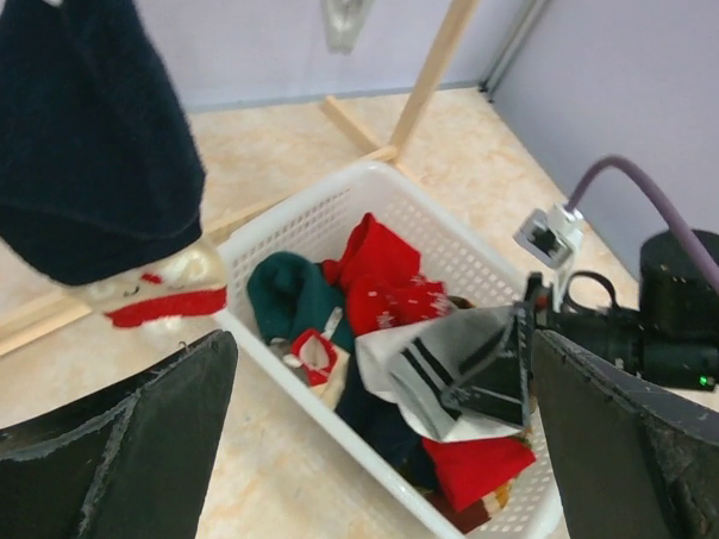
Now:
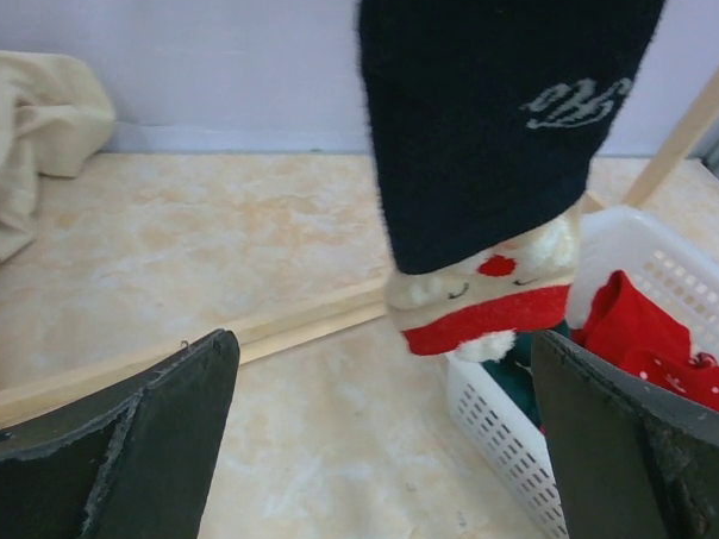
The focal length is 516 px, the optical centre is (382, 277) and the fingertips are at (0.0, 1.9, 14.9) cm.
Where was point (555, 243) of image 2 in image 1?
[183, 268]
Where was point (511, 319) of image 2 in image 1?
[178, 309]
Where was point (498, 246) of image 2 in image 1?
[138, 269]
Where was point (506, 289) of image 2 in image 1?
[167, 291]
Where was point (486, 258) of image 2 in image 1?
[140, 274]
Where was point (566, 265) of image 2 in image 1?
[202, 279]
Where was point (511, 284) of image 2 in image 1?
[168, 289]
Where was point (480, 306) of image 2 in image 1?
[154, 300]
